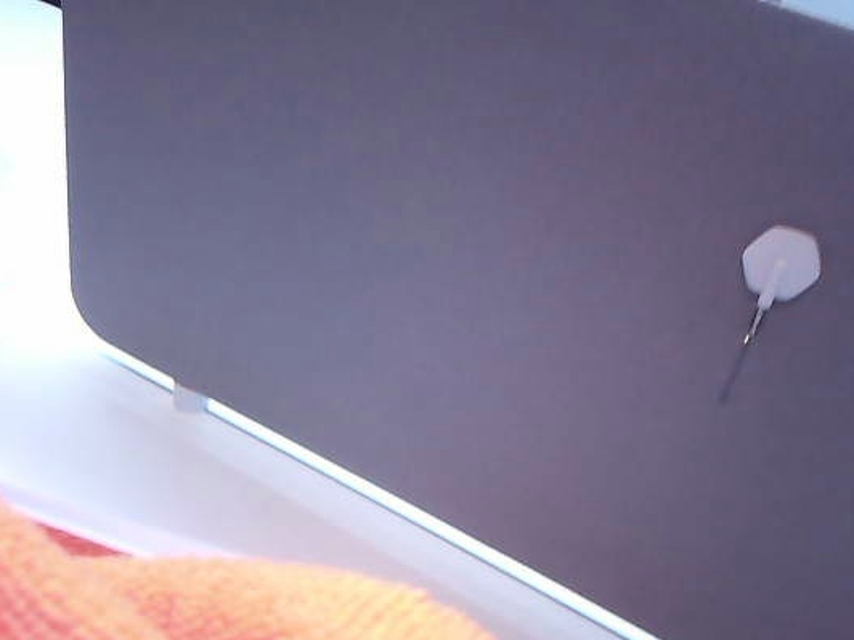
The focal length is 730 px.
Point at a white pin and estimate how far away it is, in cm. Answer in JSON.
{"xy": [779, 262], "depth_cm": 31.0}
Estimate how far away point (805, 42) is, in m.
0.276
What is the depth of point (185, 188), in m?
0.425
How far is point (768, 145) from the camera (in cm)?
29.5
